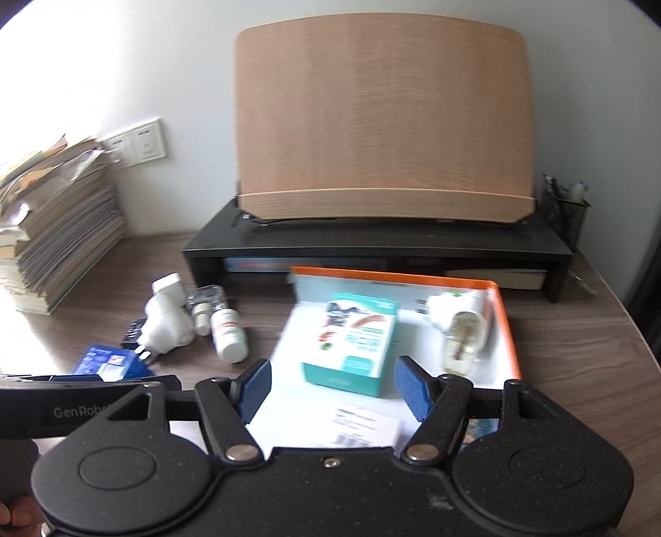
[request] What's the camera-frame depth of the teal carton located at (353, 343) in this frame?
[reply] 0.272 m
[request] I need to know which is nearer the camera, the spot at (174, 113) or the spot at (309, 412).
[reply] The spot at (309, 412)
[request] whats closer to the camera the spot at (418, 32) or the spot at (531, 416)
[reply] The spot at (531, 416)
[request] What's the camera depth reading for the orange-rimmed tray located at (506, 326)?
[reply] 0.249 m
